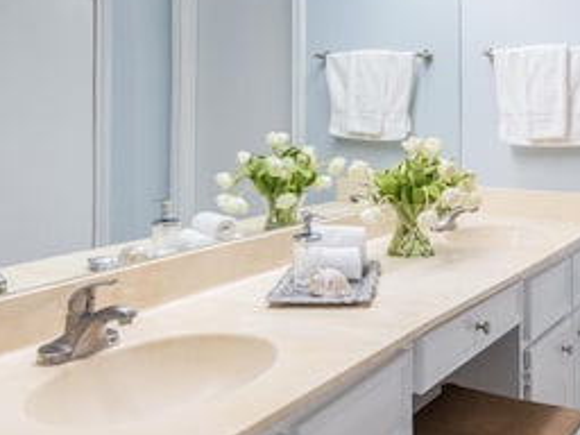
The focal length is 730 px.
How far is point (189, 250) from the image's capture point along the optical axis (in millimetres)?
1713

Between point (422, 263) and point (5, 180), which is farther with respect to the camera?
point (422, 263)

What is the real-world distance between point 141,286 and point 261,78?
0.62 m

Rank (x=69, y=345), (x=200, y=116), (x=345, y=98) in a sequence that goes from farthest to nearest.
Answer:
1. (x=345, y=98)
2. (x=200, y=116)
3. (x=69, y=345)

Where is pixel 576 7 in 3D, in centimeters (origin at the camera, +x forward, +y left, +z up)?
(235, -99, 73)

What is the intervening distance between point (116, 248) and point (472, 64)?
154 centimetres

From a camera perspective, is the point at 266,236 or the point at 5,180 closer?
the point at 5,180

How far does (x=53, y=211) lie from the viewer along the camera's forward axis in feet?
5.02

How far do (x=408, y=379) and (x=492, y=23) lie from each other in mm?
1596

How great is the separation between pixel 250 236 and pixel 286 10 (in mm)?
620

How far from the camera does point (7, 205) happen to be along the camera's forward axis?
57.9 inches

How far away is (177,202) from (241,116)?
0.90 feet

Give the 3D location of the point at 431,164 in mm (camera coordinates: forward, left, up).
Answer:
(2032, -401, 150)

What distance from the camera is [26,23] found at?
1440 millimetres

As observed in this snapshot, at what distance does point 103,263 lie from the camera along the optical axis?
156 centimetres

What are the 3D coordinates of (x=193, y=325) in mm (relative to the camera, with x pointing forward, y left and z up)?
(1504, 169, -198)

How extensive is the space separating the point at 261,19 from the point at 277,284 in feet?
2.27

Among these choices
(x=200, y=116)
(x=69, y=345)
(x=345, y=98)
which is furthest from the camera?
(x=345, y=98)

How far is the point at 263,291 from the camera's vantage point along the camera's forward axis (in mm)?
1729

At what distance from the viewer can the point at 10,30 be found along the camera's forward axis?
1.42m

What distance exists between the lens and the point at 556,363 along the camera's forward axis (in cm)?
207

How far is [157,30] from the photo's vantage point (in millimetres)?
1669

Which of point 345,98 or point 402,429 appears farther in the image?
point 345,98
